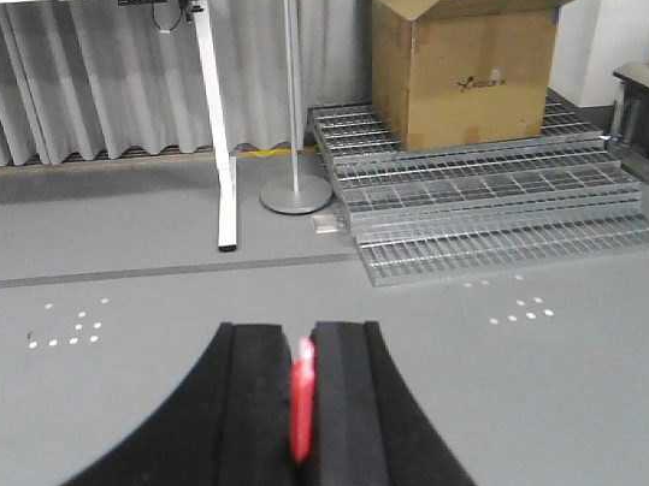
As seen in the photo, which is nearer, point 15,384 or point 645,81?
point 15,384

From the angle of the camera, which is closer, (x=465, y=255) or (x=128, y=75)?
(x=465, y=255)

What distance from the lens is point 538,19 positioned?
1.870 metres

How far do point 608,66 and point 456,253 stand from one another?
1.246 m

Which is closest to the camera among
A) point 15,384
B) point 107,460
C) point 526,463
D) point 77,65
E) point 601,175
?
point 107,460

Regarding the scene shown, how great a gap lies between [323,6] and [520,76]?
849 mm

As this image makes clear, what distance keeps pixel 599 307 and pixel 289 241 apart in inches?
36.81

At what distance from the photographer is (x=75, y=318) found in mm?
1675

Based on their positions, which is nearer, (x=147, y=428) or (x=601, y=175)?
(x=147, y=428)

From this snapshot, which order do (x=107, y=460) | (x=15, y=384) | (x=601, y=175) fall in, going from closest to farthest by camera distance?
(x=107, y=460) → (x=15, y=384) → (x=601, y=175)

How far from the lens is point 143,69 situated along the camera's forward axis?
2276 mm

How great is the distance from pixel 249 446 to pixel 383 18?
7.122ft

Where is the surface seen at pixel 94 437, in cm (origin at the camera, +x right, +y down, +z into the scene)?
(-51.6, 43.6, 134.5)

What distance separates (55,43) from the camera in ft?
7.057

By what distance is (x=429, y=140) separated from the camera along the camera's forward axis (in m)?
2.024

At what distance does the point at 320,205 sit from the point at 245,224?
0.923 feet

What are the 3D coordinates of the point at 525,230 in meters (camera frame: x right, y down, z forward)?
(0.657, -0.043, 1.981)

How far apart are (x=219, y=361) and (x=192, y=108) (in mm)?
2412

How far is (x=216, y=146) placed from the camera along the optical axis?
6.611ft

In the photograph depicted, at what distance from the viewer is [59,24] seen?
2.130 meters

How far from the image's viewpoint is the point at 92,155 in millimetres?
2428

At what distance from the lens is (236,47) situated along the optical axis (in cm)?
231.2

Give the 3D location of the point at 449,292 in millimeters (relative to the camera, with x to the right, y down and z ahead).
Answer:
(361, 144, 1746)
